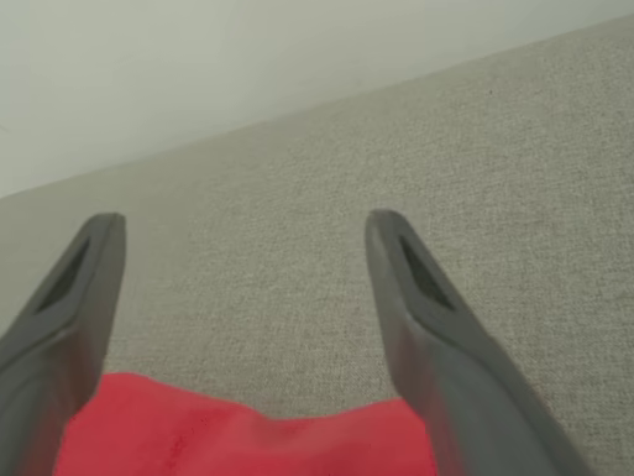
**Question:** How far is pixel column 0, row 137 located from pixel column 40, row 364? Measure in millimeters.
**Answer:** 736

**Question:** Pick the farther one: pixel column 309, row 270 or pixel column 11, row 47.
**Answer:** pixel column 11, row 47

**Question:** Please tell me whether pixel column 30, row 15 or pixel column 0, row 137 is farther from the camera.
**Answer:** pixel column 0, row 137

